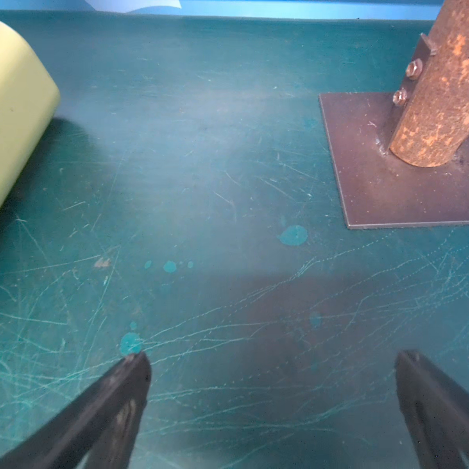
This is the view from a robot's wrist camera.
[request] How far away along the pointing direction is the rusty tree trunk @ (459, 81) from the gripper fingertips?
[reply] 13.6 cm
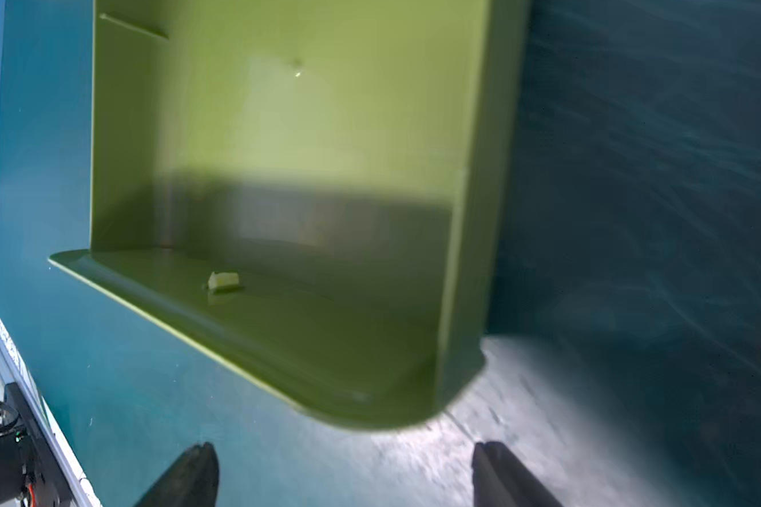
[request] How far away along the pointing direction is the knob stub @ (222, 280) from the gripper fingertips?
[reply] 6.5 cm
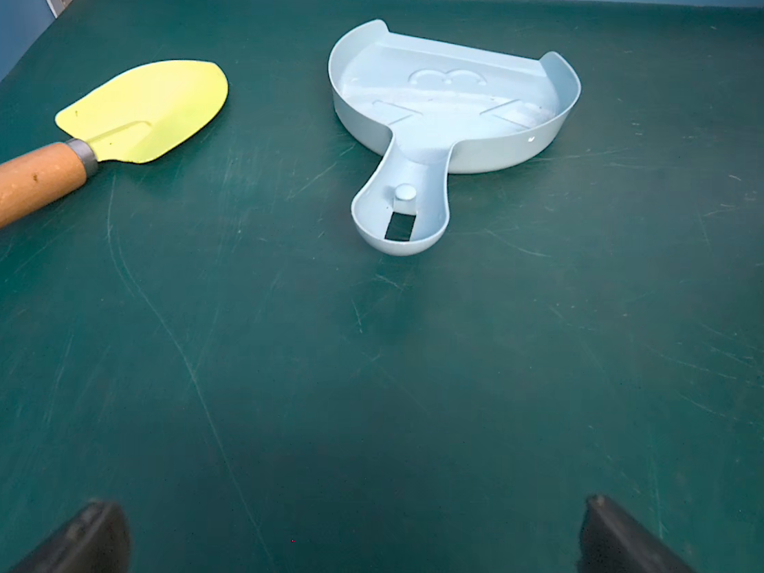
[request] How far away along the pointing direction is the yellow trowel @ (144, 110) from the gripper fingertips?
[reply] 20.8 cm
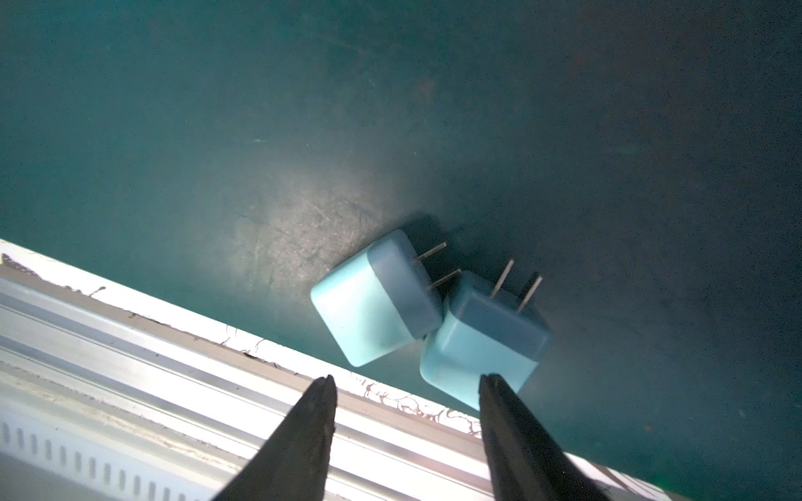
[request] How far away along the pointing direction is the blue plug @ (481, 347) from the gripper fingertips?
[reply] 2.6 cm
